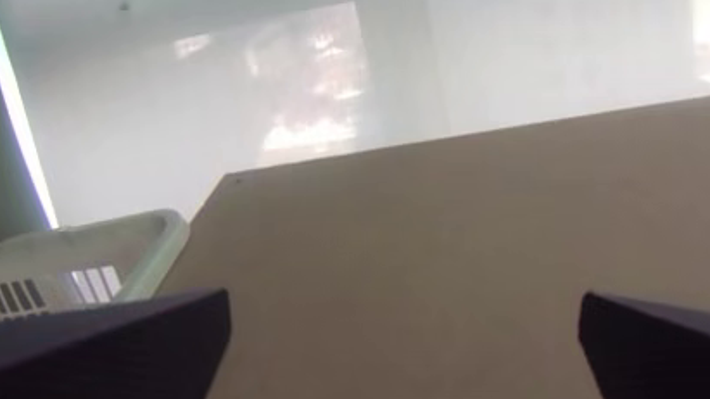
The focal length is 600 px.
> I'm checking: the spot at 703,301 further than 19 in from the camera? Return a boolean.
False
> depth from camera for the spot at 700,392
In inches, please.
2.7 in
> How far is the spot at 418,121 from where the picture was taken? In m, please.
0.694 m
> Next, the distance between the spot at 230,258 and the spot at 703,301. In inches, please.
11.5 in
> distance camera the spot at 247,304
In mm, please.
343 mm
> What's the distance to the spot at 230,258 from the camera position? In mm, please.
398 mm
